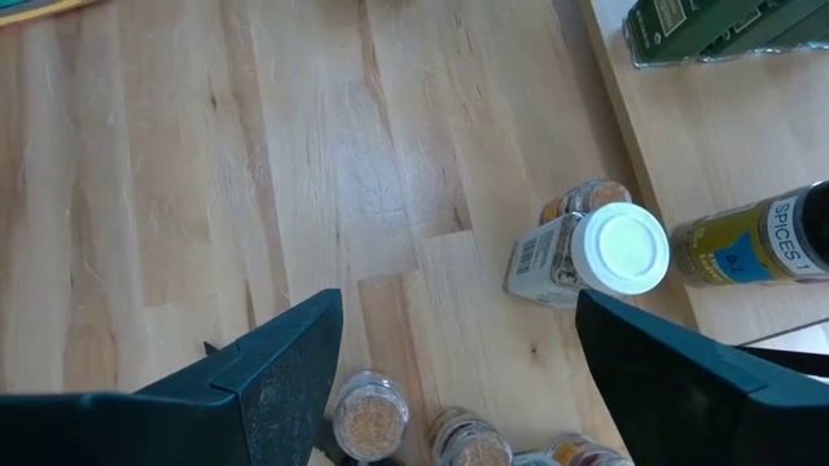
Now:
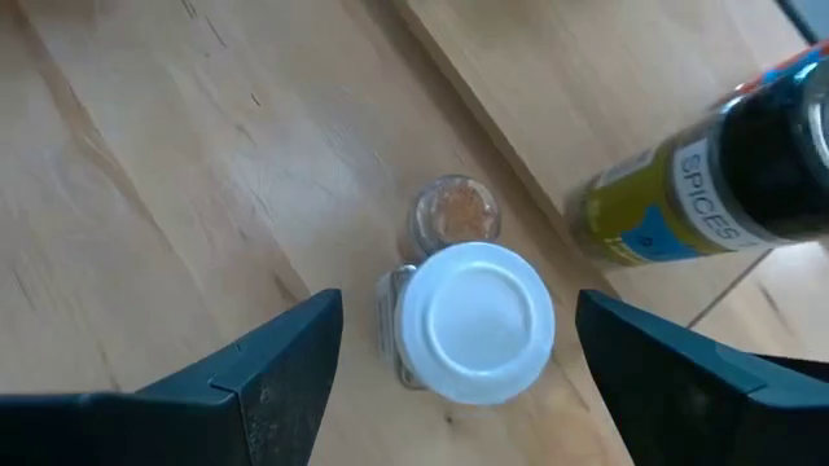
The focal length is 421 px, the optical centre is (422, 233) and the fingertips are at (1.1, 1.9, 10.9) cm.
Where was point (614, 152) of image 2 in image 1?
[720, 207]
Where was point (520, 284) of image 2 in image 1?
[654, 234]
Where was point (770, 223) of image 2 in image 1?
[824, 256]
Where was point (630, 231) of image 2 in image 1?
[722, 249]
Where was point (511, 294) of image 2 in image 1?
[647, 236]
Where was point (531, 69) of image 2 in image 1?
[680, 136]
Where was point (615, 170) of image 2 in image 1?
[723, 212]
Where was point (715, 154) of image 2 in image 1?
[800, 207]
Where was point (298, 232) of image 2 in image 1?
[478, 186]
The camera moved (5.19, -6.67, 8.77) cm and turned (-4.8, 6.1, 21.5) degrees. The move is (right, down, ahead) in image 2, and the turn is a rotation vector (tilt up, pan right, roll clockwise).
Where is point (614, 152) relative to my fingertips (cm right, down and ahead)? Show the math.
Match in image 1: (720, 207)
Lens distortion: small
With the camera's turn undone = (720, 207) rotated by (4.8, -6.1, -21.5) degrees = (628, 80)
Disparity in y = 80 - 152 = -72 px
Pixels from centre = 80 - 233 = -153 px
Depth = (focal length * move down - pixels from centre * move ahead) / disparity = (421 * (-6.67) - (-153) * 8.77) / (-72) = (-2808.07 - (-1341.81)) / (-72) = -1466.26 / (-72) = 20.4 cm
Right of the camera = (x - centre x) * depth / focal length = (614 - 422) * 20.4 / 421 = 9.3 cm
Down from the camera = (y - centre y) * depth / focal length = (152 - 233) * 20.4 / 421 = -3.9 cm
Offset = (right, down, depth) - fingertips = (9.3, -3.9, 20.4) - (1.1, 1.9, 10.9) = (8.2, -5.8, 9.5) cm
Would the fingertips close on that exact spot? no
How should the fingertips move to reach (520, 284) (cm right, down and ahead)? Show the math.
Match in image 1: (654, 234)
Lens distortion: small
With the camera's turn undone = (654, 234) rotated by (4.8, -6.1, -21.5) degrees = (580, 126)
Disparity in y = 126 - 284 = -158 px
Pixels from centre = 126 - 233 = -107 px
Depth = (focal length * move down - pixels from centre * move ahead) / disparity = (421 * (-6.67) - (-107) * 8.77) / (-158) = (-2808.07 - (-938.39)) / (-158) = -1869.68 / (-158) = 11.8 cm
Right of the camera = (x - centre x) * depth / focal length = (520 - 422) * 11.8 / 421 = 2.7 cm
Down from the camera = (y - centre y) * depth / focal length = (284 - 233) * 11.8 / 421 = 1.4 cm
Offset = (right, down, depth) - fingertips = (2.7, 1.4, 11.8) - (1.1, 1.9, 10.9) = (1.6, -0.5, 0.9) cm
Would the fingertips close on that exact spot? maybe
